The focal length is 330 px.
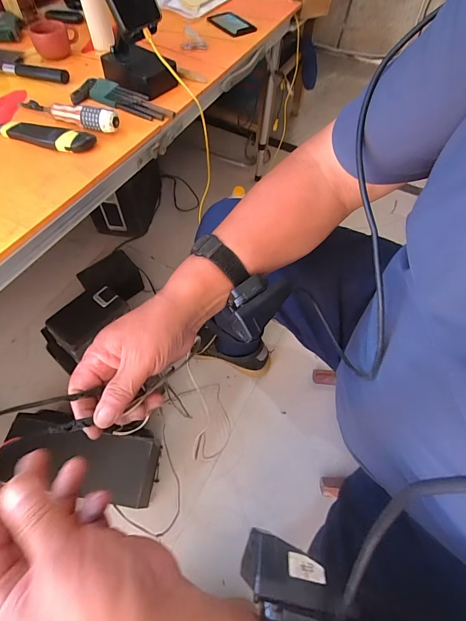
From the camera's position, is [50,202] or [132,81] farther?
[132,81]

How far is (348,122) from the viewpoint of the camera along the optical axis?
274mm

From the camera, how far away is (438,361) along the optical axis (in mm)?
228

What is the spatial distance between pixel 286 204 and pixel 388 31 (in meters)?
1.74

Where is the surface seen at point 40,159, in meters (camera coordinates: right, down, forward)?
(-0.271, -0.214, 0.418)

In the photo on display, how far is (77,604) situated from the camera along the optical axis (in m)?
0.18

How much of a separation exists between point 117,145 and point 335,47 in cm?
164.5

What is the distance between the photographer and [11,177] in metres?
0.40

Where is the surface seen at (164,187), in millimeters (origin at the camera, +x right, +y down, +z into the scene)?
(-239, -432, 1067)

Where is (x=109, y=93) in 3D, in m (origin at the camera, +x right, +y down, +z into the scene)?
(-0.205, -0.360, 0.487)

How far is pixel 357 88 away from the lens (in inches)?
57.87

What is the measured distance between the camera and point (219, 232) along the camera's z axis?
0.32 m

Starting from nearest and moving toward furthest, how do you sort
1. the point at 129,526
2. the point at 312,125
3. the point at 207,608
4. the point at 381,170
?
the point at 207,608, the point at 381,170, the point at 129,526, the point at 312,125

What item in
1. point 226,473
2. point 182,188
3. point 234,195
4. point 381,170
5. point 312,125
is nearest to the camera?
point 381,170

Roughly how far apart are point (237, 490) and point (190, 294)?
0.58 metres

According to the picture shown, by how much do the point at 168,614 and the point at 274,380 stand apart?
0.66 m

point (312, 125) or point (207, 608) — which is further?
point (312, 125)

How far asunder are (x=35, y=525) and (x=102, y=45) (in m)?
0.82

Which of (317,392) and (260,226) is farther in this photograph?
(317,392)

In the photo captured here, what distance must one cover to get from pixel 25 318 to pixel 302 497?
0.81 m

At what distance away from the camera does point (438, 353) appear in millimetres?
229

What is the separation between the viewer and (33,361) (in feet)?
2.70

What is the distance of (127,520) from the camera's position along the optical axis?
2.237ft
